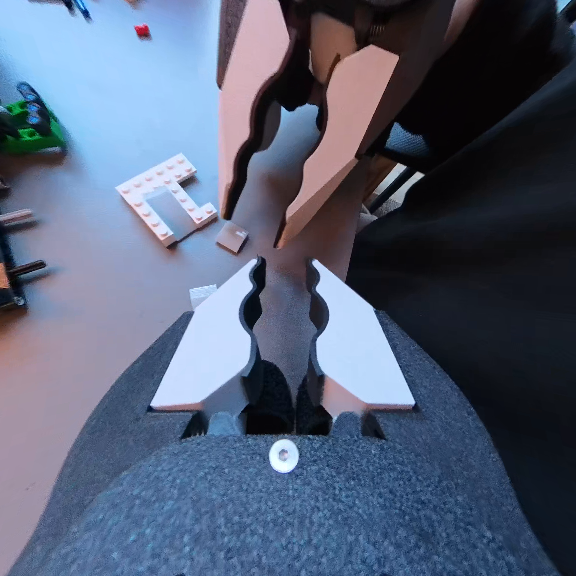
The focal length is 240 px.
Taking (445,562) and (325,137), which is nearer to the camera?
(445,562)

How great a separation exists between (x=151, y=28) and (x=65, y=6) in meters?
0.059

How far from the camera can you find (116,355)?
0.442 ft

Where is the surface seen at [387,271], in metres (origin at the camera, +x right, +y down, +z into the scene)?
(0.077, -0.013, 0.186)

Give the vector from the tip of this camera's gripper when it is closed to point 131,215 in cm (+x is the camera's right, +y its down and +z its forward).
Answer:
(-10.0, -3.2, 0.2)

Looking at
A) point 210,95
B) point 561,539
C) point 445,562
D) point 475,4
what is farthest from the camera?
point 210,95

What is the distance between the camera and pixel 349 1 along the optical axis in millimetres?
101

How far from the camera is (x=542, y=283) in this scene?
0.117 meters

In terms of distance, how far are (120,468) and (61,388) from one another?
0.369 feet

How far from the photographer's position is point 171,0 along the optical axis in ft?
0.660

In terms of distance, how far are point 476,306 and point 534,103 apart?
0.443 feet

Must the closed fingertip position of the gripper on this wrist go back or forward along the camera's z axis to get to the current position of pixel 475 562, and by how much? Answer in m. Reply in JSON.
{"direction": "back", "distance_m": 0.115}

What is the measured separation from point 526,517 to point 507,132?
0.685ft

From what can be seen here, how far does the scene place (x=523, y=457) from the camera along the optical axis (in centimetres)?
10.3

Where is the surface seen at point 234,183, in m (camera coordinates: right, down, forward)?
(-0.030, -0.058, 0.135)

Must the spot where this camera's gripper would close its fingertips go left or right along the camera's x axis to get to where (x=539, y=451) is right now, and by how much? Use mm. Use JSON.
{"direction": "right", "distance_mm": 103}

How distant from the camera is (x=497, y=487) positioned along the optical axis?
0.160 ft

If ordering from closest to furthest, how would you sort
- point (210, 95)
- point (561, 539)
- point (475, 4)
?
point (561, 539) < point (475, 4) < point (210, 95)

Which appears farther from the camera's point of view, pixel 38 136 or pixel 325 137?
pixel 38 136

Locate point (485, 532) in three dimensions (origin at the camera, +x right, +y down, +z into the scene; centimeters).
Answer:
(3.3, 4.1, 4.0)

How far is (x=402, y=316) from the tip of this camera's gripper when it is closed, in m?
0.084

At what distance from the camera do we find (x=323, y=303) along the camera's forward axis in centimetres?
10.0

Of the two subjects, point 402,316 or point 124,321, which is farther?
point 402,316

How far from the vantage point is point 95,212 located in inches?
5.91

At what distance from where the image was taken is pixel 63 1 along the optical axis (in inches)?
7.05

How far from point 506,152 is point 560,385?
0.466 feet

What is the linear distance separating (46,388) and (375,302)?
200mm
